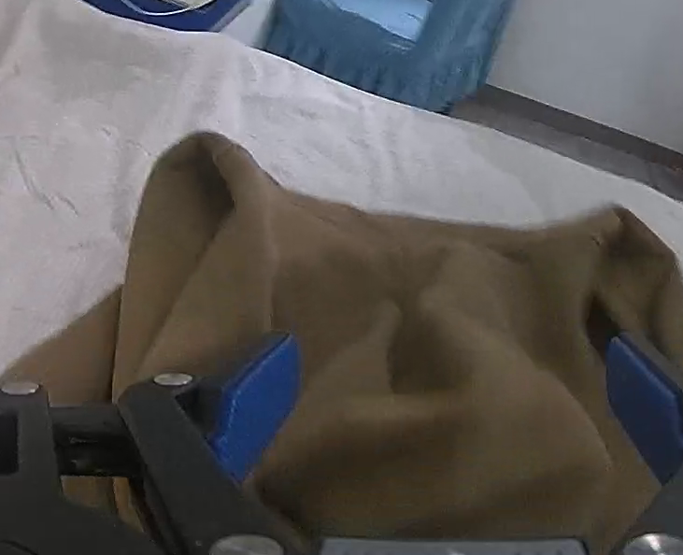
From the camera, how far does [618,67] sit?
2.092 metres

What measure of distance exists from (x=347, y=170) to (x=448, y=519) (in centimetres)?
41.6

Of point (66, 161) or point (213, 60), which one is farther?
point (213, 60)

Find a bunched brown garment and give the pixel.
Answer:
[419, 345]

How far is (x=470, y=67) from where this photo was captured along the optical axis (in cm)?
165.7

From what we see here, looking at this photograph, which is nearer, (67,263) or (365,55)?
(67,263)

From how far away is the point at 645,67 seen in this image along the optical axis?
6.814 ft

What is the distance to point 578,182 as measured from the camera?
2.466 feet

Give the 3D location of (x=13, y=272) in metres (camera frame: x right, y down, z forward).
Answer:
(-0.240, 0.003, 0.473)

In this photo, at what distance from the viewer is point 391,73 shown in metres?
1.460

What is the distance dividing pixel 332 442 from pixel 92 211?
0.329 metres

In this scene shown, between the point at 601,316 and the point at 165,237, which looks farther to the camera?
the point at 601,316

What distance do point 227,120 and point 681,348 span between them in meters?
0.469

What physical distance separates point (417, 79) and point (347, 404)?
4.048 feet

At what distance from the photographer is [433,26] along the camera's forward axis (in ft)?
4.589

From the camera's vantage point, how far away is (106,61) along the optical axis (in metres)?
0.671

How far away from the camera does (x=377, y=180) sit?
67.3 centimetres

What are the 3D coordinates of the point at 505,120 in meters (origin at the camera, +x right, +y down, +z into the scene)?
(0.527, -0.508, 2.185)
